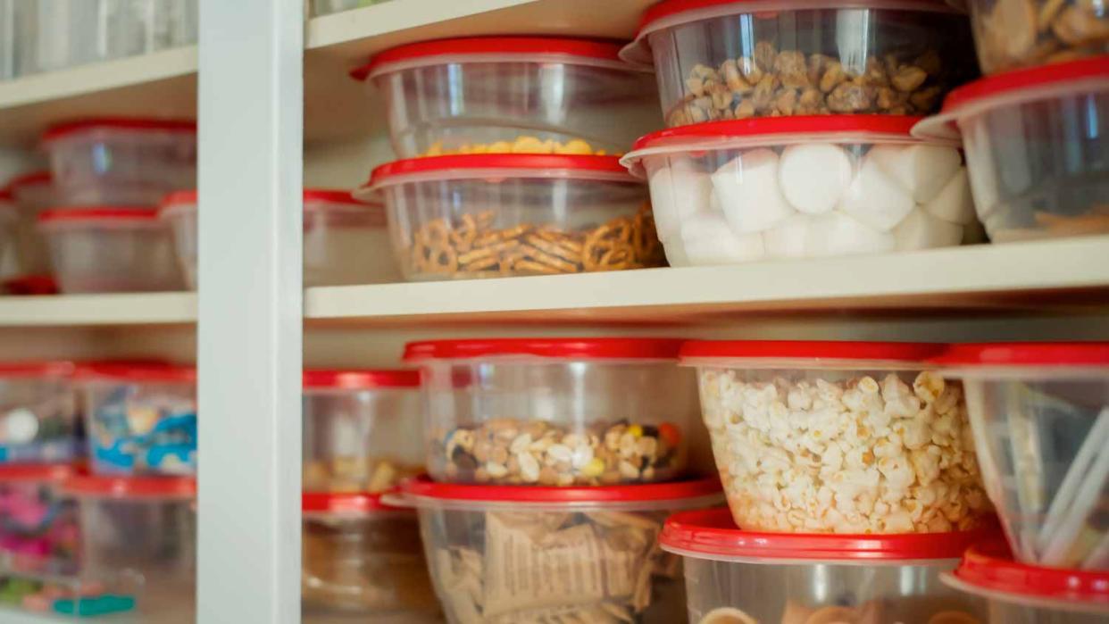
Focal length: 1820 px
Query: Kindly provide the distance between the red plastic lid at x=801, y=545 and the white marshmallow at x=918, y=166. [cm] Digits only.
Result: 21.5
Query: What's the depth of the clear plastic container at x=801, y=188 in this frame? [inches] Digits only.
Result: 38.5
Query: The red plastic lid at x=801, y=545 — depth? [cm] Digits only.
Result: 98.9
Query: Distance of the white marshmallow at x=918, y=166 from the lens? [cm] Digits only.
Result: 97.5
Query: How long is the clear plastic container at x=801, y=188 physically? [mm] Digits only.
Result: 185
